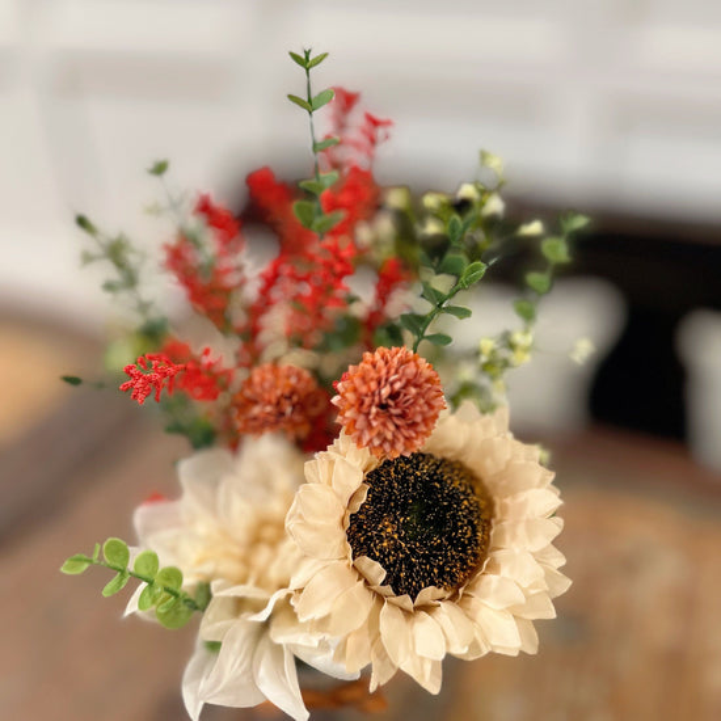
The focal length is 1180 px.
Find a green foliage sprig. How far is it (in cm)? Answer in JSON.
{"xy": [319, 180], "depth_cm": 51.9}
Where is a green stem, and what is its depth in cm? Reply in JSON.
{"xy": [312, 129], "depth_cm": 50.8}
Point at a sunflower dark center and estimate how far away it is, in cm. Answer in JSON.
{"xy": [422, 523], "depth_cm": 49.5}
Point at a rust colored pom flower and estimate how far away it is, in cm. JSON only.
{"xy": [389, 401], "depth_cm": 45.3}
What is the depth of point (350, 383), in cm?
46.0
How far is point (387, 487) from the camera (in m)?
0.497
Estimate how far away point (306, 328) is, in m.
0.584
